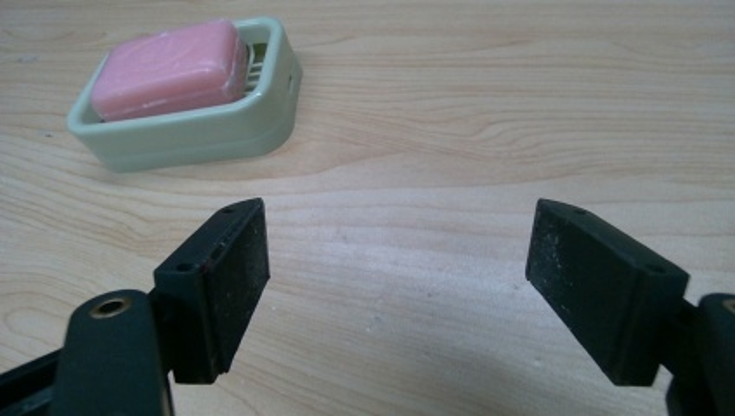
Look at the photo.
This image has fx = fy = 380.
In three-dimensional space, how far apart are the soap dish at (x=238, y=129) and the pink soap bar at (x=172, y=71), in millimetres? Around 44 millimetres.
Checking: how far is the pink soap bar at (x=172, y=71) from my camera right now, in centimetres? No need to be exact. 19 centimetres or so.
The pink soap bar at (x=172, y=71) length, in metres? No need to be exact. Roughly 0.08 metres at its longest.
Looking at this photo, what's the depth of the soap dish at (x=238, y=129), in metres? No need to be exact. 0.19 metres, roughly.
